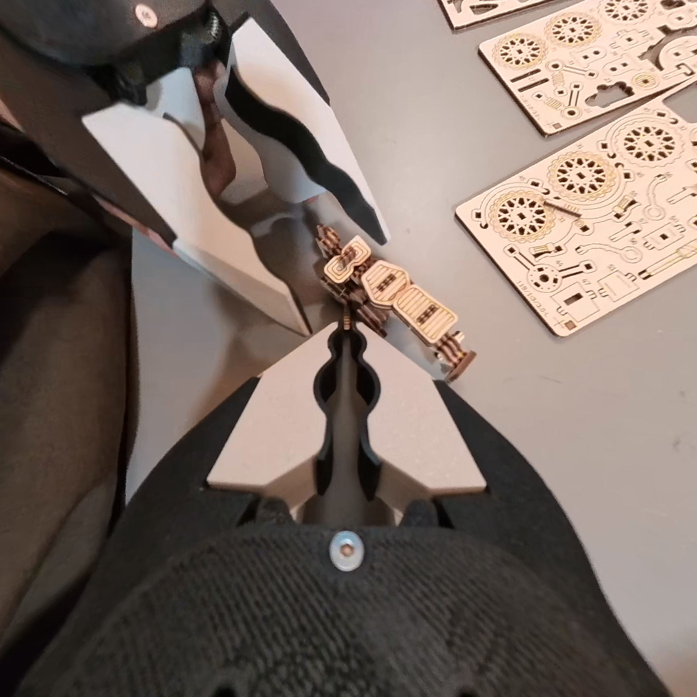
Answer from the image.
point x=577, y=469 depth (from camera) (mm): 127
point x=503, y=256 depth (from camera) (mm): 157
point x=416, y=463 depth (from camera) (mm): 69
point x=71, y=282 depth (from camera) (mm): 160
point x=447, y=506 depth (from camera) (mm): 60
